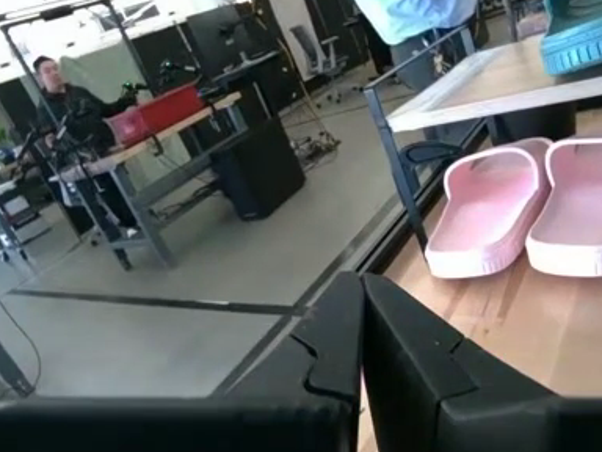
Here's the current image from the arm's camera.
Looking at this photo, would you say the surface at (489, 220) is nearer to the camera than the surface at (119, 179)? Reply YES or NO.
=> YES
Estimate the camera's range to the surface at (155, 372). (Unit: feet) Tell me briefly.
=> Close to 7.5 feet.
From the camera, how far is the surface at (140, 168) in feet? Answer in a sentence.
=> The depth is 11.7 feet.
What's the distance to the surface at (264, 305) from the camera position in feet? Answer in a sentence.
=> The depth is 8.0 feet.
Between the surface at (155, 372) and the surface at (293, 342), what's the distance in feet? Tell me briefly.
=> Straight line: 7.8 feet.
